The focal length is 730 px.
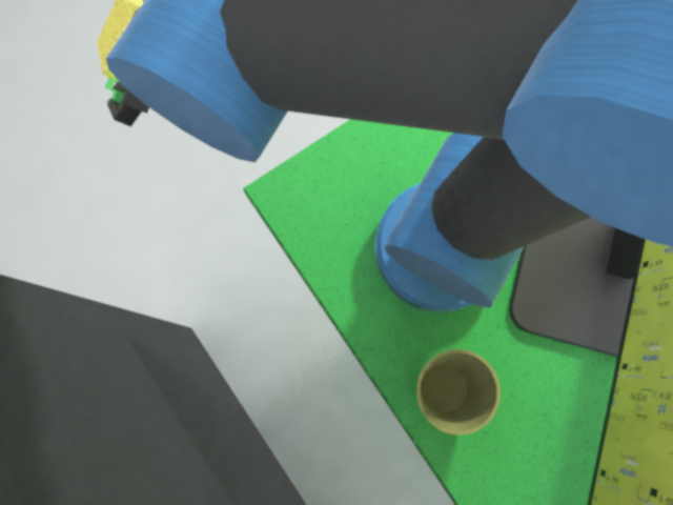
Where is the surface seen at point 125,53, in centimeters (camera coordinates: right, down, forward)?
(-11.3, -10.7, 38.9)

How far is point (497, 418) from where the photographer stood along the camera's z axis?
755mm

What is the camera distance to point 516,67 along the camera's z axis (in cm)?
27.9

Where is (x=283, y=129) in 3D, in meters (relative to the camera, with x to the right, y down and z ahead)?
(-0.120, -0.276, 1.635)

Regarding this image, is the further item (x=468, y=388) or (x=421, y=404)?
(x=468, y=388)

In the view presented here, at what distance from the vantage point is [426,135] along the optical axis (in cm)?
79.8

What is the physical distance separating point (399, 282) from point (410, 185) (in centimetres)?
11.6

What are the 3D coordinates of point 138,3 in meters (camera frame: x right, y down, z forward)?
(-0.185, -0.232, 0.676)

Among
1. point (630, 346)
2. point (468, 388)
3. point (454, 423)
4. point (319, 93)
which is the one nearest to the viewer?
point (319, 93)

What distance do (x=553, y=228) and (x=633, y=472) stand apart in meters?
0.26

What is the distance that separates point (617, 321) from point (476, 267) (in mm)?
276

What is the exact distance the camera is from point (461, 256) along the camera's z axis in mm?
567

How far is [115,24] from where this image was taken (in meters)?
0.67

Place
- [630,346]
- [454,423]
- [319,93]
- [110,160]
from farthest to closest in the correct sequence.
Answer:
[110,160], [454,423], [630,346], [319,93]

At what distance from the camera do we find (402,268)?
2.427ft

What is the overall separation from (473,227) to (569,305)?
12.61 inches

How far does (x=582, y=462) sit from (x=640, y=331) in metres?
0.20

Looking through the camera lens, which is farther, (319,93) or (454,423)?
(454,423)

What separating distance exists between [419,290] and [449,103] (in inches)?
17.32

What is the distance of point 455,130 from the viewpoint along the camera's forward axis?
13.24 inches

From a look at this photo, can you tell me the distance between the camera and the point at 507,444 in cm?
75.1

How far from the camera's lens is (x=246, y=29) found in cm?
37.3

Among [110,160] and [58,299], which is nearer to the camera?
[58,299]
